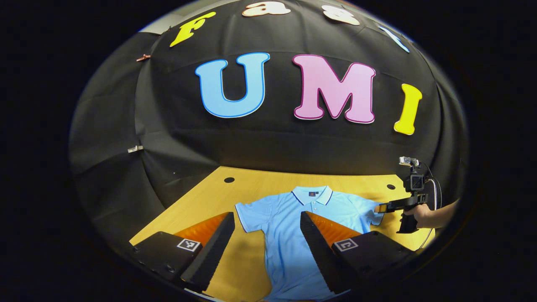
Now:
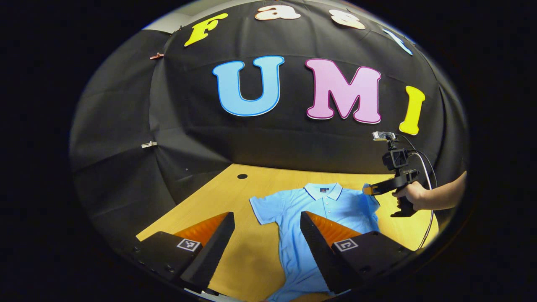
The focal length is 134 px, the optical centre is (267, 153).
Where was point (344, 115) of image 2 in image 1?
[334, 115]
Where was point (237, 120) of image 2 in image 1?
[221, 121]
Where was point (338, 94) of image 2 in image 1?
[328, 92]
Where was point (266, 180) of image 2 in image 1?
[253, 183]
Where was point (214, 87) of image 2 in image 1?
[197, 88]
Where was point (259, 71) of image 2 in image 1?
[243, 69]
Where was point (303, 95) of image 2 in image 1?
[290, 94]
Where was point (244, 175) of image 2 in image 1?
[231, 178]
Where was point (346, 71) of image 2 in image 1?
[337, 68]
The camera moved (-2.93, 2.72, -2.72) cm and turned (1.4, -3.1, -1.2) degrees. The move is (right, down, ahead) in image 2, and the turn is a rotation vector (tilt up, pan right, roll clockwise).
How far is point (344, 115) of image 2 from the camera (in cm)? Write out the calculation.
In image 1: (334, 115)
Lens distortion: too large to triangulate
Estimated depth ≈ 46.3 cm
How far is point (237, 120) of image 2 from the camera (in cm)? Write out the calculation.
In image 1: (221, 121)
Lens distortion: too large to triangulate
Estimated depth ≈ 59.2 cm
